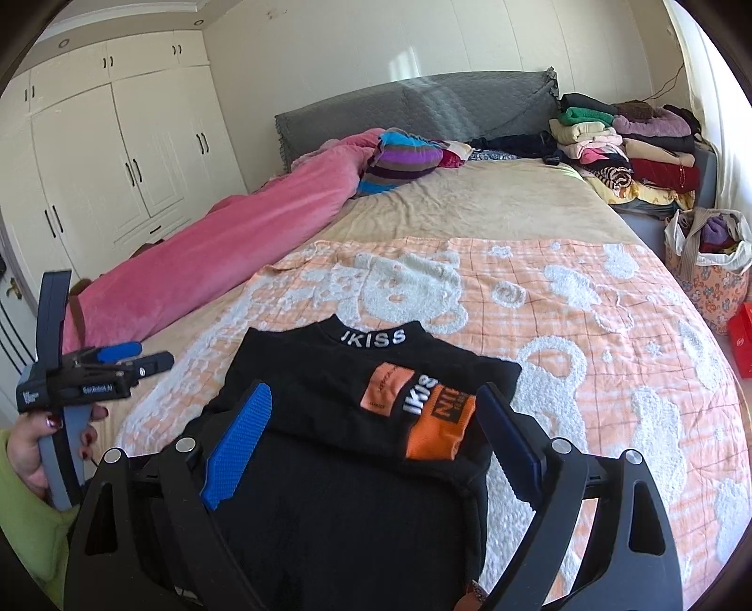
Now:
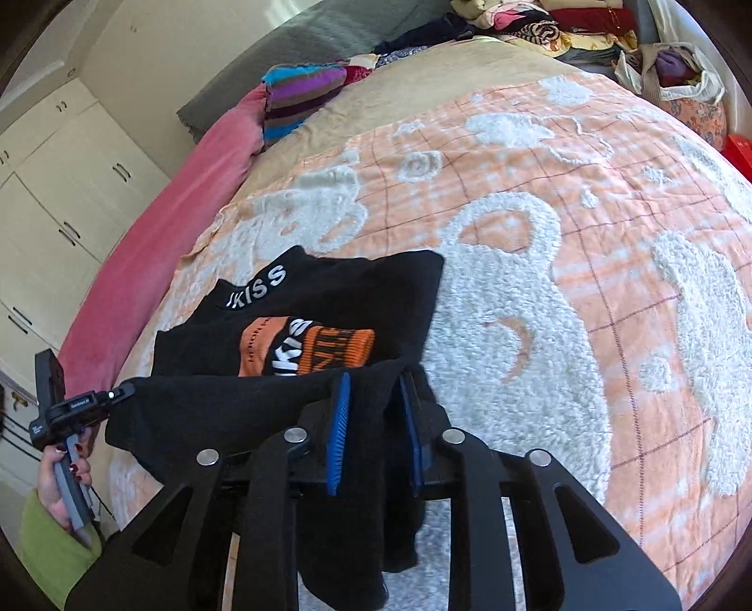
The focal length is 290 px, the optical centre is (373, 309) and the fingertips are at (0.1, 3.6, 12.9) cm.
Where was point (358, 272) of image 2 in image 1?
[468, 360]
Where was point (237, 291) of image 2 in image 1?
[353, 332]
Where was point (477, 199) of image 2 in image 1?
[543, 336]
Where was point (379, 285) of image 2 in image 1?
[487, 374]
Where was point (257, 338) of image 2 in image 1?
[390, 378]
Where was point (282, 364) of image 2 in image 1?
[412, 401]
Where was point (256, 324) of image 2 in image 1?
[386, 367]
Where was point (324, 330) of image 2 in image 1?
[447, 388]
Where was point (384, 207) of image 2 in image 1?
[481, 318]
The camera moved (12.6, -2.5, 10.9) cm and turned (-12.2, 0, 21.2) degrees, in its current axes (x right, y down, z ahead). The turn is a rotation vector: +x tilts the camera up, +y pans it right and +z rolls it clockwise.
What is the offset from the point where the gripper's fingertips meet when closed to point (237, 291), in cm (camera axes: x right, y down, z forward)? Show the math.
Match in image 1: (353, 332)
Lens distortion: too large to triangulate
Depth by eye ≈ 30.6 cm
Right of the camera ≈ -15.7 cm
Down from the camera ≈ -2.0 cm
From the fingertips = (right, down, depth) − fingertips = (-15.7, -2.0, 30.6) − (0.1, 3.6, 12.9) = (-15.8, -5.6, 17.7) cm
Between the fingers? no
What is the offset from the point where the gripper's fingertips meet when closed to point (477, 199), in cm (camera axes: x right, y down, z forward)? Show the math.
Match in image 1: (543, 336)
Lens distortion: too large to triangulate
Depth by eye ≈ 22.9 cm
Right of the camera ≈ 9.1 cm
Down from the camera ≈ -9.6 cm
From the fingertips = (right, down, depth) − fingertips = (9.1, -9.6, 22.9) − (0.1, 3.6, 12.9) = (9.0, -13.2, 10.0) cm
Between the fingers? no
